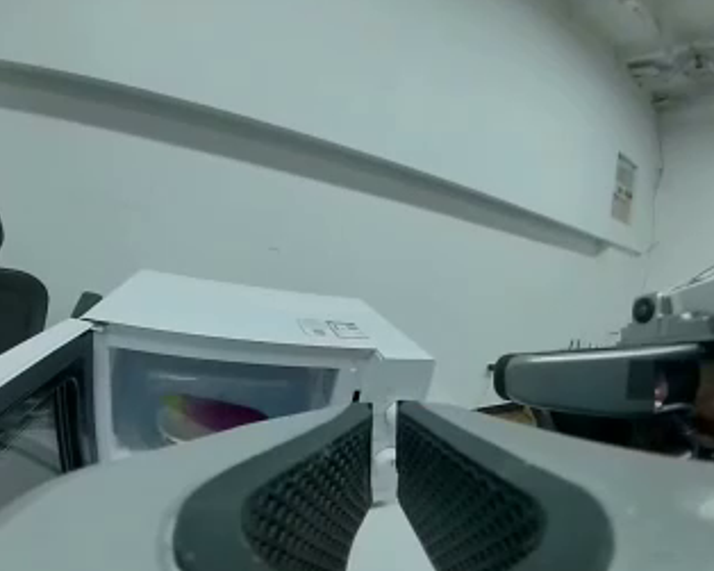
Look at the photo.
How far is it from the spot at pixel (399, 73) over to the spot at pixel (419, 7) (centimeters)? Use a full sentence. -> The spot at pixel (419, 7) lies at a distance from the spot at pixel (399, 73) of about 38.9 cm.
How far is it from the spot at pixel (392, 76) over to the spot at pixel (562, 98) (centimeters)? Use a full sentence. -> The spot at pixel (562, 98) lies at a distance from the spot at pixel (392, 76) of about 135.9 cm.
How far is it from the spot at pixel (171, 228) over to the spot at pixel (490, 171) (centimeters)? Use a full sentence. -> The spot at pixel (490, 171) lies at a distance from the spot at pixel (171, 228) of about 157.0 cm.
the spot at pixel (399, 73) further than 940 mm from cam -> yes
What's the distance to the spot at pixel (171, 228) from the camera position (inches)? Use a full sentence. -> The spot at pixel (171, 228) has a depth from the camera of 50.5 in.
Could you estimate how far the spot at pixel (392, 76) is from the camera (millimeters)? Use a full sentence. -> The estimated depth of the spot at pixel (392, 76) from the camera is 1352 mm.
